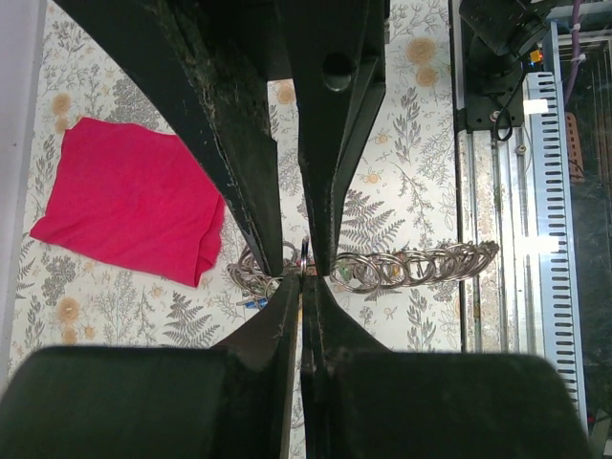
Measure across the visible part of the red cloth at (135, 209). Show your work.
Physical span: about 21.5 cm
Edge pixels: (117, 265), (160, 134)
Span in pixels = sqrt((160 - 117)^2 + (265 - 134)^2) = 138 px
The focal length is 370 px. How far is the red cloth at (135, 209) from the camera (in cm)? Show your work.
Depth = focal length * physical span / span in pixels = 370 * 21.5 / 138 = 57.6 cm
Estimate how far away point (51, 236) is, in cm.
59.0
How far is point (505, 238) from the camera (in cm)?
46.9
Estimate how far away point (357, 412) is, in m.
0.030
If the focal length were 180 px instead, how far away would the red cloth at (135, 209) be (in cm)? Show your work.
Depth = focal length * physical span / span in pixels = 180 * 21.5 / 138 = 28.0 cm
